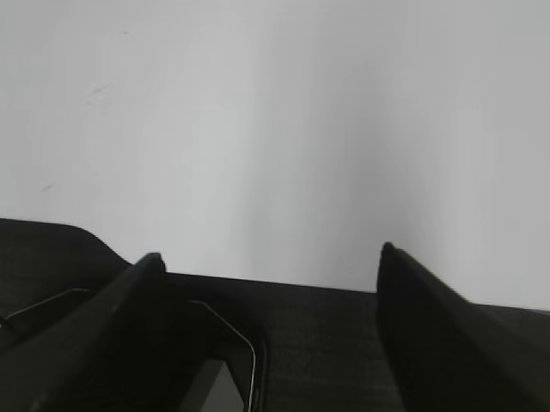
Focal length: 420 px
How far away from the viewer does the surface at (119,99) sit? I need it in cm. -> 29.0 centimetres
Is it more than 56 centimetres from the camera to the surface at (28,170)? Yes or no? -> no
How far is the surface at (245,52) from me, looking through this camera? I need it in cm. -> 29.4 centimetres
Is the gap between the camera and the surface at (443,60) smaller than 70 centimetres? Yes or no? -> yes
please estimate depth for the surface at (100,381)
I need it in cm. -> 7.7 centimetres
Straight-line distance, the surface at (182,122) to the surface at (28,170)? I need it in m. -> 0.107 metres
